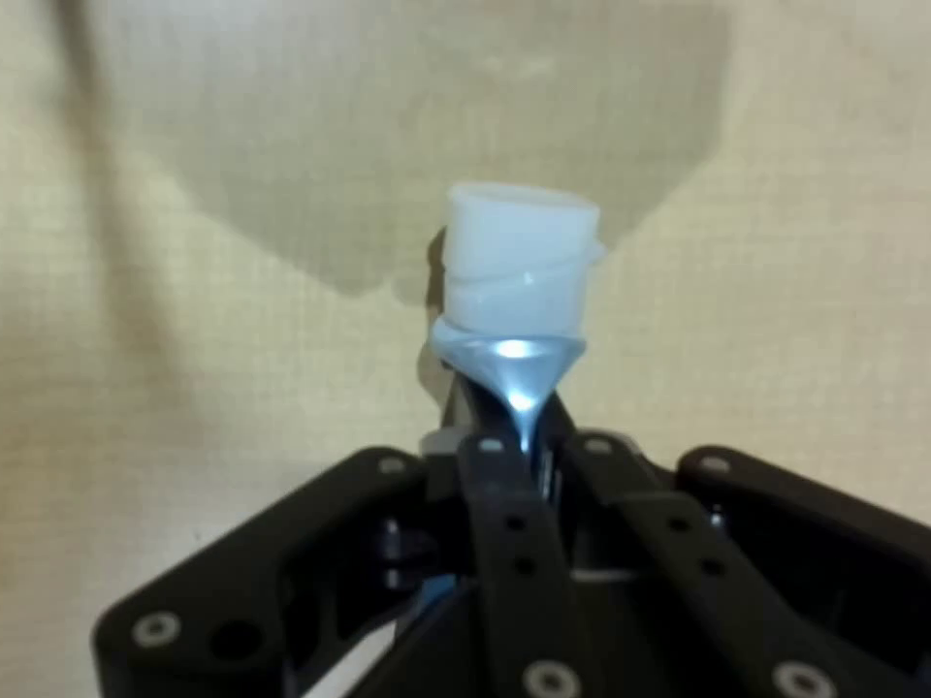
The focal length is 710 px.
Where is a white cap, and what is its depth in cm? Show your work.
Pixel: (524, 248)
Endpoints: (443, 253), (587, 269)
Span in the image = sqrt((587 - 443)**2 + (269 - 253)**2) = 145 px
True span ~ 3.0 cm
Depth = focal length * true span / span in the image = 710 * 3.0 / 145 = 14.7 cm
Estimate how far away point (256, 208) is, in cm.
17.6
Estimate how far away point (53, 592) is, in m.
0.19
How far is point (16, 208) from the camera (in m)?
0.17
